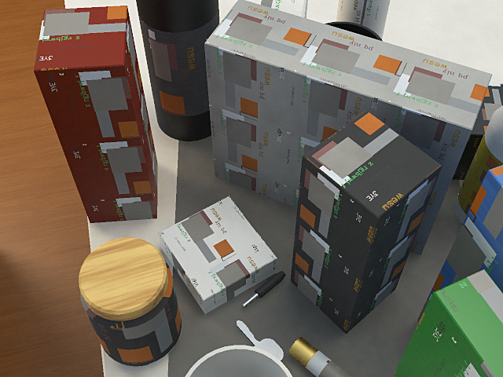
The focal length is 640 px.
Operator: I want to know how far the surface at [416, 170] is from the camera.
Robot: about 17.4 inches
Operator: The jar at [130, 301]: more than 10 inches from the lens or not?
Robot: yes
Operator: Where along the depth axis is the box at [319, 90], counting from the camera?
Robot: about 20.0 inches
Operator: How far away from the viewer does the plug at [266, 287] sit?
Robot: about 23.0 inches
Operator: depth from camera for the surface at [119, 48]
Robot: about 19.2 inches
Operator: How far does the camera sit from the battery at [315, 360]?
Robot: about 21.0 inches
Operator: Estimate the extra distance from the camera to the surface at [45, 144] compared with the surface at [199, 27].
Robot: about 37.1 inches
